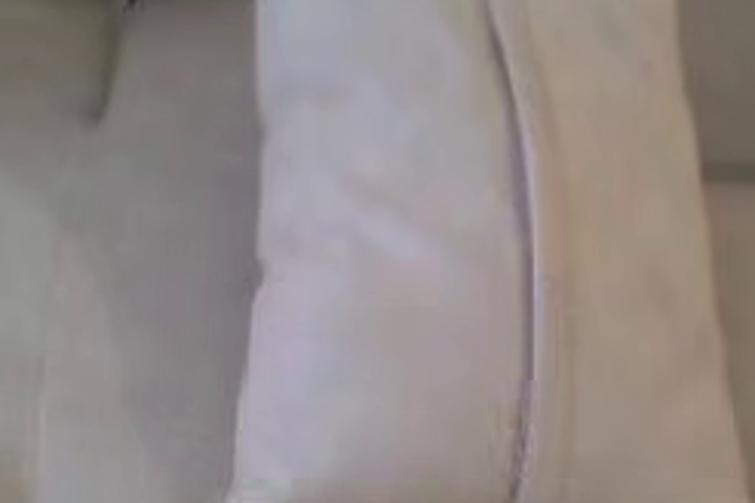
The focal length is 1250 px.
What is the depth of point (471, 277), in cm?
61.2
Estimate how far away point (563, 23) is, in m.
0.693
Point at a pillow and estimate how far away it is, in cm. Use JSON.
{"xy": [489, 354], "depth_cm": 60.0}
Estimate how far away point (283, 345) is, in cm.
62.5
